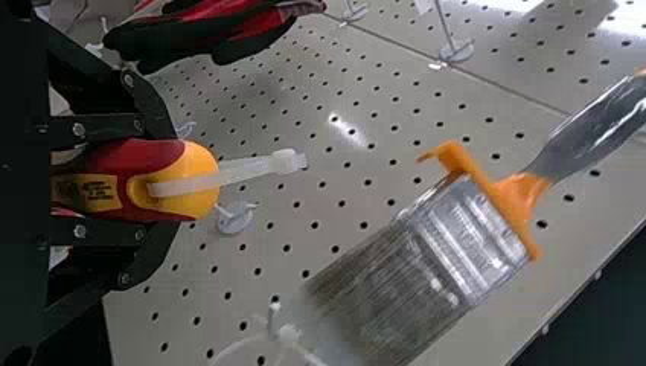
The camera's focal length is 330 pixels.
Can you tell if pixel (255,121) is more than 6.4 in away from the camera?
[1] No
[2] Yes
[2]
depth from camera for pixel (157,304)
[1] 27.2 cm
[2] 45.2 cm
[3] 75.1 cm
[1]
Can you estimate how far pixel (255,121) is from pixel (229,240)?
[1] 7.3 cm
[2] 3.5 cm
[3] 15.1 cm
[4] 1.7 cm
[3]
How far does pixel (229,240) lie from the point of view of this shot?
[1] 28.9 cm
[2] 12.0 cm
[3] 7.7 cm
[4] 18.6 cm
[1]
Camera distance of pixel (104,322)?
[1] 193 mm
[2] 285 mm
[2]
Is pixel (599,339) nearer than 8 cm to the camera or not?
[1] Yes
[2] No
[2]
